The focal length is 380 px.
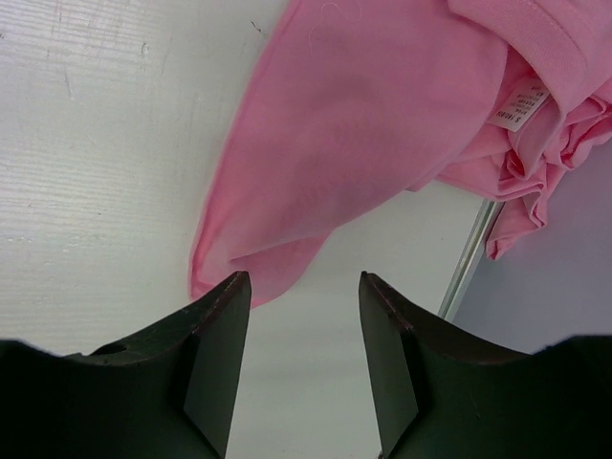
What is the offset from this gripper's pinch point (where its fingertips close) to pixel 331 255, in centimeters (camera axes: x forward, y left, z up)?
(10.3, -1.9, 0.2)

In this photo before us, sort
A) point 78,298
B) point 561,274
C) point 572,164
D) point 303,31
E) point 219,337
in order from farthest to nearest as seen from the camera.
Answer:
point 561,274 → point 572,164 → point 78,298 → point 303,31 → point 219,337

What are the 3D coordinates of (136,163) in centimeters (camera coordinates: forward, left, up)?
(19.3, 8.6, 3.3)

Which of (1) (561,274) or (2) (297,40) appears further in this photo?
(1) (561,274)

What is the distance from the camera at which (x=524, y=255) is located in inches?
12.10

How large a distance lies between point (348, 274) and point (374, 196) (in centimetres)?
8.6

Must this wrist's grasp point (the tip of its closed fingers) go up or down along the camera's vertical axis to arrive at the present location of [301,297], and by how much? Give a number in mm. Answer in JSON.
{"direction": "down", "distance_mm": 27}

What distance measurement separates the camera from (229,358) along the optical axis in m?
0.115

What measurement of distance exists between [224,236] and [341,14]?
0.414ft

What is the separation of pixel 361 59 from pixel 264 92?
51mm

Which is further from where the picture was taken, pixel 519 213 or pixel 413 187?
pixel 519 213

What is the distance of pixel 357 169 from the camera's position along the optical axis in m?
0.188

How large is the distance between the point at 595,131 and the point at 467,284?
0.480ft

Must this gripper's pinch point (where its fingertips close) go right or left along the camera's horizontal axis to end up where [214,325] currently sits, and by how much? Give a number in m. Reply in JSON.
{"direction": "left", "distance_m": 0.023}

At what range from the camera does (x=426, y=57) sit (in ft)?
0.617

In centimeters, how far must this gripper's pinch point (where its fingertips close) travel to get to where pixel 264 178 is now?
7.3

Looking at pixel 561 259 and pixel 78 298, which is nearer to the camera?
pixel 78 298

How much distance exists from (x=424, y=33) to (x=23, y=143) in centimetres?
20.1

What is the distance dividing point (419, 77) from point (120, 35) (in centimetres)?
14.3

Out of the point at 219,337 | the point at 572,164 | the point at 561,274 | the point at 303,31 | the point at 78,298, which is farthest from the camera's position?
the point at 561,274

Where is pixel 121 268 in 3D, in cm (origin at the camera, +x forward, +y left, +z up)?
(21.4, 10.3, -2.3)

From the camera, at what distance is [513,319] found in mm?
313

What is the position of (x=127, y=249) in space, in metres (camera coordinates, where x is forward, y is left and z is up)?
(0.211, 0.098, -0.012)

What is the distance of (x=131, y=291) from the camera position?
22.2 cm

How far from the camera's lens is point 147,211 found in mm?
205

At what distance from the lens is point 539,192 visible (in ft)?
0.856

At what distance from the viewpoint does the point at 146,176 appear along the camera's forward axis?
19.7cm
